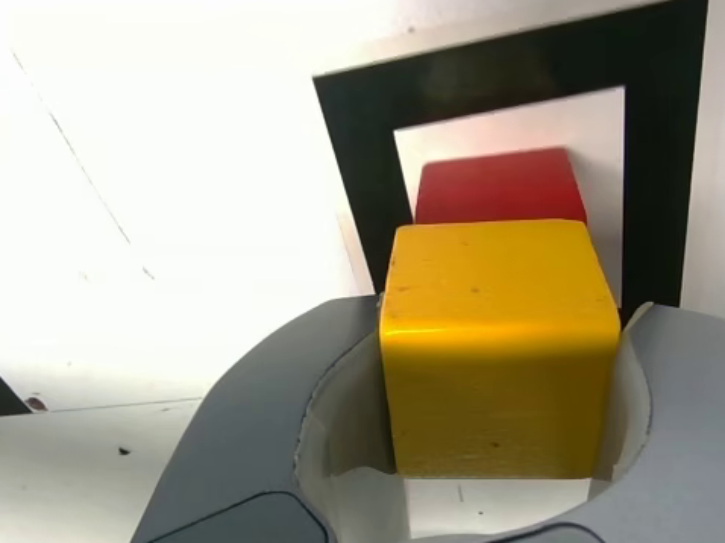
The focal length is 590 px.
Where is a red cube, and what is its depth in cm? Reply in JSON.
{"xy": [498, 185], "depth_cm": 15.1}
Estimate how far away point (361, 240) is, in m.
0.188
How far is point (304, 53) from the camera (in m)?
0.153
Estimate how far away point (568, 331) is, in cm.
9.4
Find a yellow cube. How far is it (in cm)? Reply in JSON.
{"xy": [501, 343], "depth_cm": 9.6}
